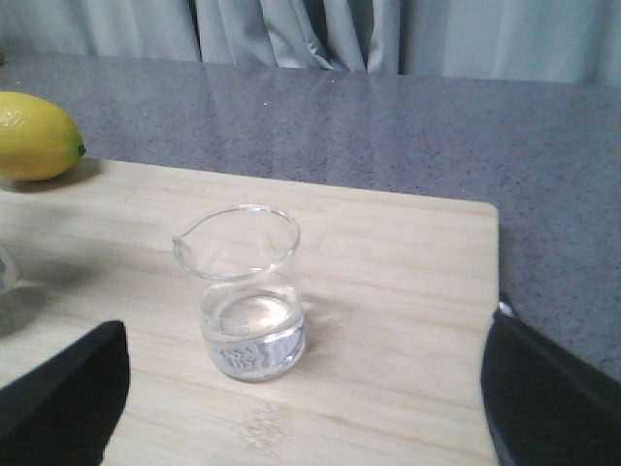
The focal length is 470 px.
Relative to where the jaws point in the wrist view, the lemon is 0.2 inches up.
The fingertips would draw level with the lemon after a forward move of 9.1 inches.
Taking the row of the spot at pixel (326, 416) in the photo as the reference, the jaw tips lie above it.
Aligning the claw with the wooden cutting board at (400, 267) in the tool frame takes 1.9 inches right and 1.6 inches down.
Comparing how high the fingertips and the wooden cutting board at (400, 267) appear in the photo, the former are lower.
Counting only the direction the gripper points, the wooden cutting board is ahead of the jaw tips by 5.1 inches.
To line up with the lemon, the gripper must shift left.
